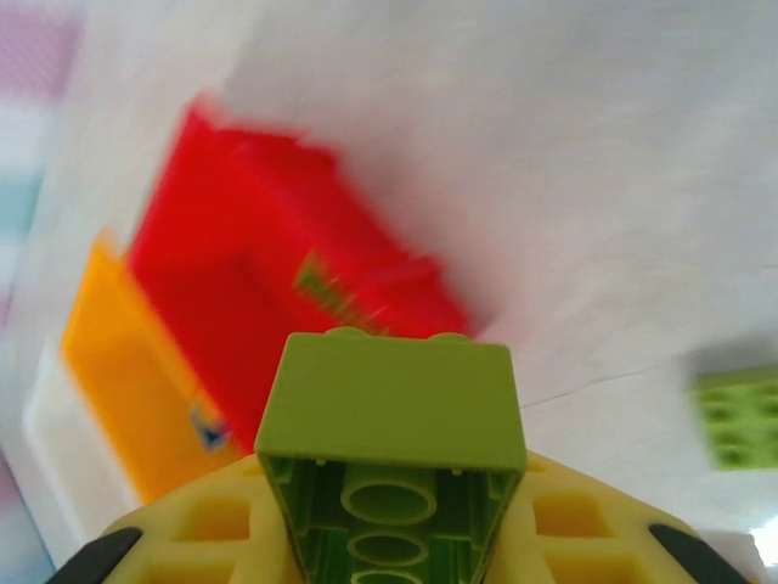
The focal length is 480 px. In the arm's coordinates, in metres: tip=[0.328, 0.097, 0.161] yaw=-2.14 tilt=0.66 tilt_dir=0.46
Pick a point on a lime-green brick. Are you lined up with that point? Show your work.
Lime-green brick: pixel (393, 453)
Where the gripper would land, going straight down: (575, 331)
Gap right in the image ≈ 0.020 m (measured in the arm's xy plane; from this camera angle, the point appears left of the landing spot)
Gap up in the image ≈ 0.021 m (measured in the arm's xy plane; from this camera angle, the point appears below the landing spot)
Image right, in the arm's axes = (cos(yaw), sin(yaw)) = (cos(-2.14), sin(-2.14)) = (-0.539, -0.842)
Image up, in the arm's axes = (-sin(yaw), cos(yaw)) = (0.842, -0.539)
Move = gap right × image right + gap up × image up = 0.020 × (-0.539, -0.842) + 0.021 × (0.842, -0.539) = (0.007, -0.028) m
Goal = tip + move = (0.328, 0.097) + (0.007, -0.028) = (0.335, 0.069) m
Distance to move = √(0.007² + (-0.028)²) = 0.029 m
Lined up (within 0.02 m)? 0.029 ≥ 0.02, so no
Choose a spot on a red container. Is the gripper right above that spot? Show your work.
Red container: pixel (258, 248)
Where the gripper would land, going straight down: (575, 331)
Gap right in the image ≈ -0.199 m
Gap up in the image ≈ 0.035 m
Image right, in the arm's axes = (cos(yaw), sin(yaw)) = (cos(-2.14), sin(-2.14)) = (-0.539, -0.842)
Image up, in the arm's axes = (-sin(yaw), cos(yaw)) = (0.842, -0.539)
Move = gap right × image right + gap up × image up = -0.199 × (-0.539, -0.842) + 0.035 × (0.842, -0.539) = (0.137, 0.149) m
Goal = tip + move = (0.328, 0.097) + (0.137, 0.149) = (0.465, 0.246) m
Distance to move = √(0.137² + 0.149²) = 0.202 m
Lined up (within 0.02 m)? 0.202 ≥ 0.02, so no
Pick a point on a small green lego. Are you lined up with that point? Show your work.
Small green lego: pixel (738, 400)
Where the gripper would land, going straight down: (575, 331)
Gap right in the image ≈ 0.061 m
Gap up in the image ≈ -0.016 m
Image right, in the arm's axes = (cos(yaw), sin(yaw)) = (cos(-2.14), sin(-2.14)) = (-0.539, -0.842)
Image up, in the arm's axes = (-sin(yaw), cos(yaw)) = (0.842, -0.539)
Move = gap right × image right + gap up × image up = 0.061 × (-0.539, -0.842) + (-0.016) × (0.842, -0.539) = (-0.046, -0.043) m
Goal = tip + move = (0.328, 0.097) + (-0.046, -0.043) = (0.282, 0.054) m
Distance to move = √((-0.046)² + (-0.043)²) = 0.063 m
Lined up (within 0.02 m)? 0.063 ≥ 0.02, so no
